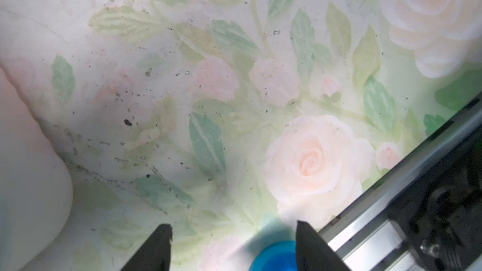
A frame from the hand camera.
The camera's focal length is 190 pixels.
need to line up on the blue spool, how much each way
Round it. 0.03 metres to the right, then 0.07 metres down.
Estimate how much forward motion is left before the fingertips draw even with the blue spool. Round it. About 0.02 metres.
